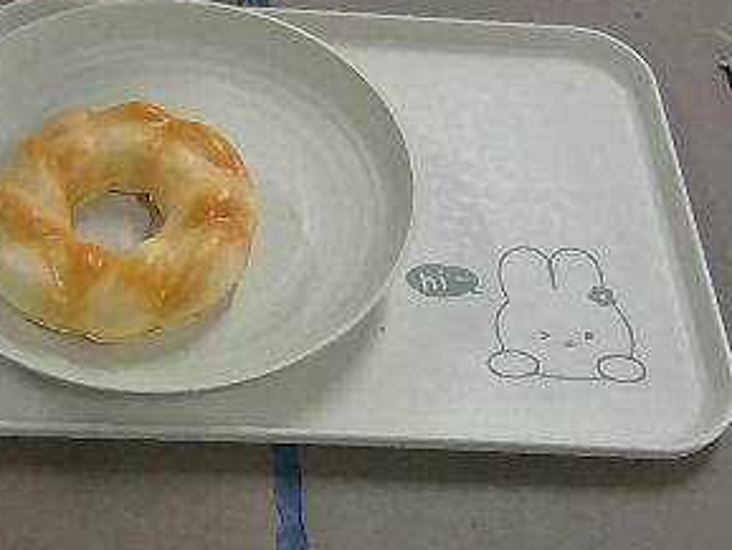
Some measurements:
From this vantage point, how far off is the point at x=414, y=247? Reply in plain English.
The point at x=414, y=247 has a depth from the camera of 0.477 metres.
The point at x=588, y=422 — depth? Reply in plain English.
The point at x=588, y=422 lies at roughly 0.437 metres from the camera.
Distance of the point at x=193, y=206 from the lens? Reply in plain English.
Along the camera's viewing axis, the point at x=193, y=206 is 0.435 metres out.
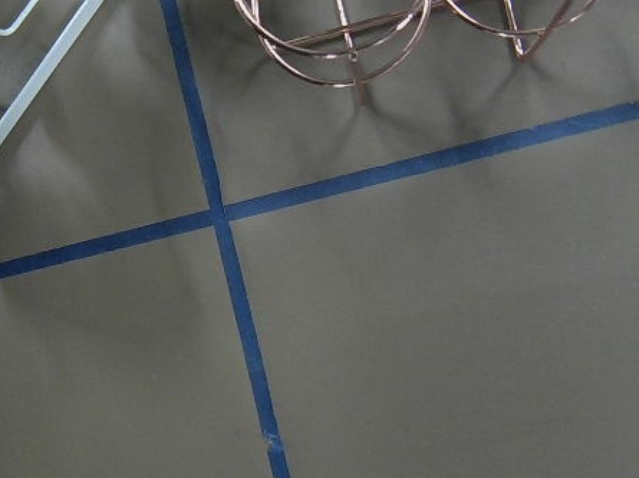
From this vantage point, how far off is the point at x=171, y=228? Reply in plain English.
The point at x=171, y=228 has a depth from the camera of 0.396 metres.
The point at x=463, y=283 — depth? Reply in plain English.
The point at x=463, y=283 lies at roughly 0.380 metres from the camera.
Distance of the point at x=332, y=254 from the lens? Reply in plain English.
Along the camera's viewing axis, the point at x=332, y=254 is 0.386 metres out.
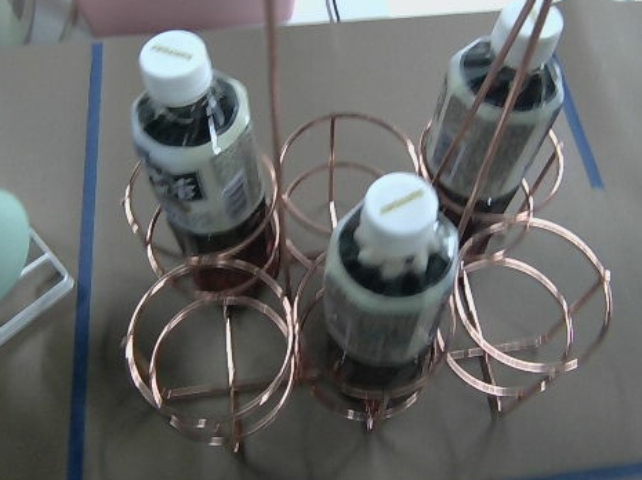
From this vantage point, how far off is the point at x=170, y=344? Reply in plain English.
The point at x=170, y=344 has a depth from the camera of 0.451 metres.
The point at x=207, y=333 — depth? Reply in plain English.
The point at x=207, y=333 lies at roughly 0.455 metres from the camera.
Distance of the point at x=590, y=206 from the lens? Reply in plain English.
Along the camera's viewing axis, the point at x=590, y=206 is 0.505 metres out.
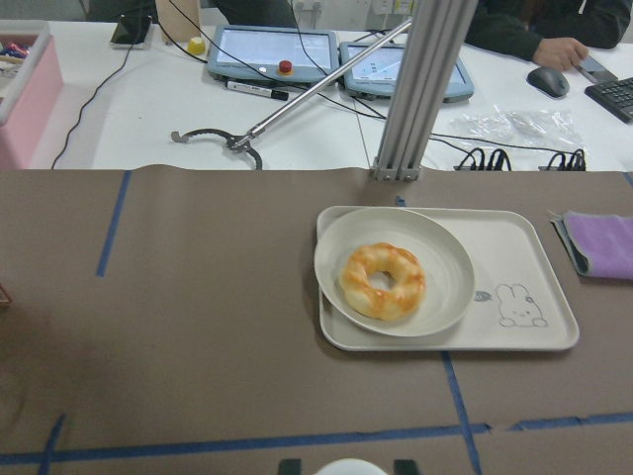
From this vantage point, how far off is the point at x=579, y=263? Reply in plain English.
The point at x=579, y=263 has a depth from the camera of 0.623 metres.
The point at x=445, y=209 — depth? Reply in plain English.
The point at x=445, y=209 lies at roughly 0.666 metres from the camera.
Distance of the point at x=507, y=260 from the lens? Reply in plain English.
Along the camera's viewing axis, the point at x=507, y=260 is 0.621 metres out.
